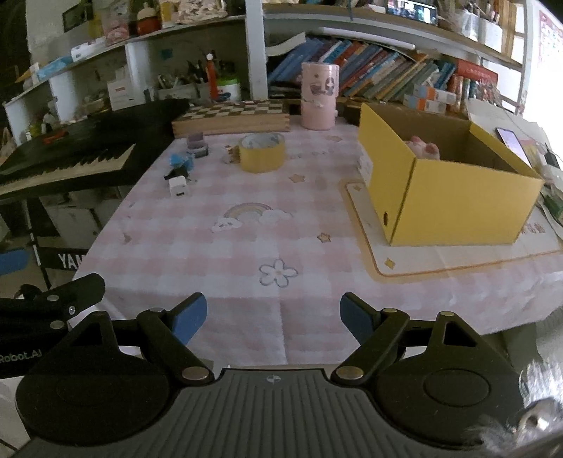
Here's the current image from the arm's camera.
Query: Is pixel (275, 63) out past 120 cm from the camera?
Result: no
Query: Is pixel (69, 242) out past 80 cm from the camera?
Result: yes
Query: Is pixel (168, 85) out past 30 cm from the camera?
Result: yes
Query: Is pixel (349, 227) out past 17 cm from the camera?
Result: yes
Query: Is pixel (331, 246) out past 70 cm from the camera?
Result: no
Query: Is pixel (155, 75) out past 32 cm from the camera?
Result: yes
